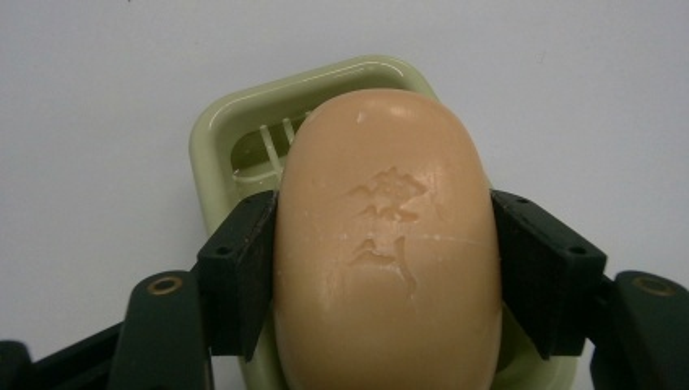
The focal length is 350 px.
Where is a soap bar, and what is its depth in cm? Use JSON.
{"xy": [385, 268], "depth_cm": 7.3}
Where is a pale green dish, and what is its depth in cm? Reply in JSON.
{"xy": [247, 125], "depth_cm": 12.4}
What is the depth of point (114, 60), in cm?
16.7
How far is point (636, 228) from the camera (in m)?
0.134
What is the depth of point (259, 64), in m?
0.166
